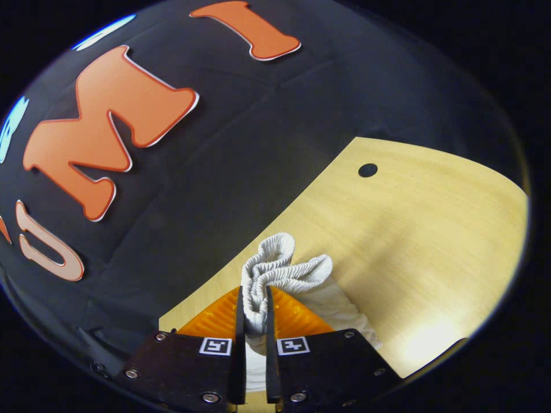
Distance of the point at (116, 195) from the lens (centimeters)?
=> 28.1 cm
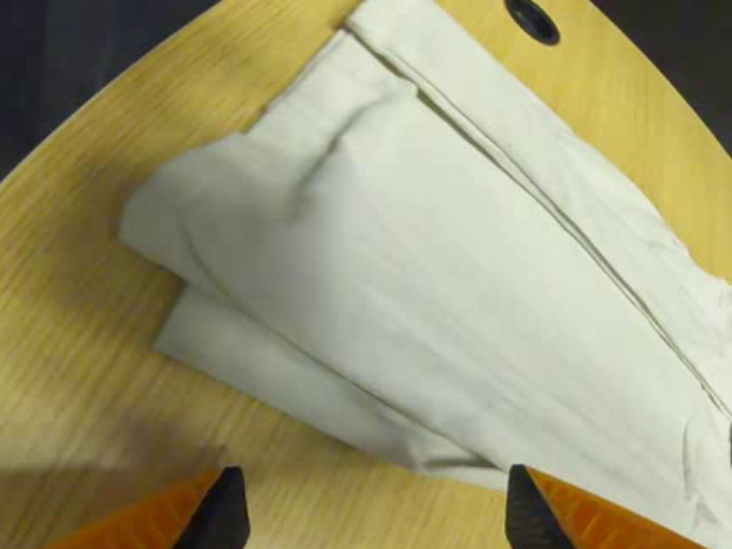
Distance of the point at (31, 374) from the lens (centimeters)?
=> 11.8 cm
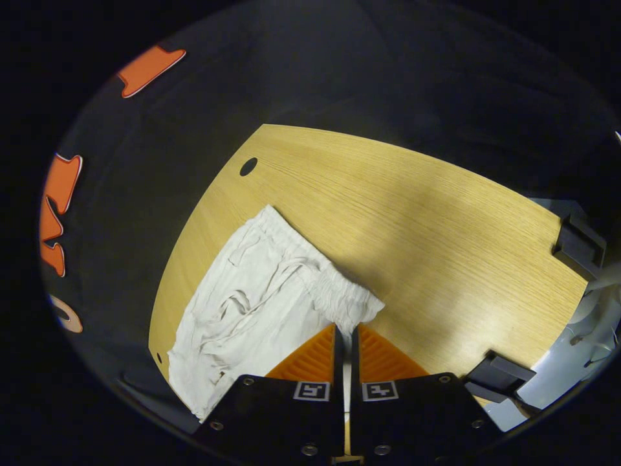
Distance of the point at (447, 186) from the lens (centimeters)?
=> 20.6 cm
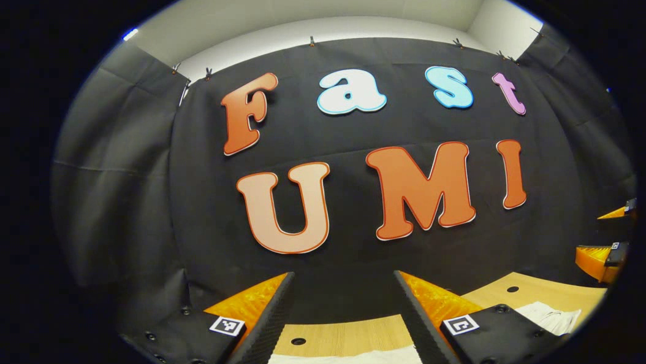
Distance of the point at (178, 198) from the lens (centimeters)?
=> 67.6 cm
